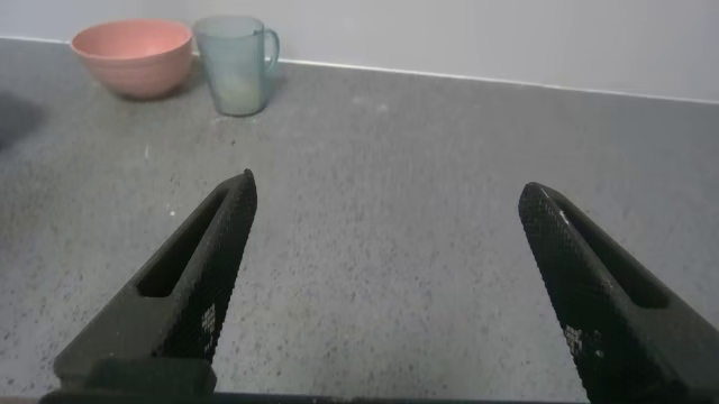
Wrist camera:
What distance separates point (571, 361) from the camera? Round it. 0.28 m
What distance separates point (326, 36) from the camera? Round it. 0.61 m
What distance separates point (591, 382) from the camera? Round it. 0.08 m
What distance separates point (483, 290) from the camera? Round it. 0.32 m
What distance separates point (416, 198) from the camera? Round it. 0.41 m
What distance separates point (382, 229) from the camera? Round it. 0.37 m
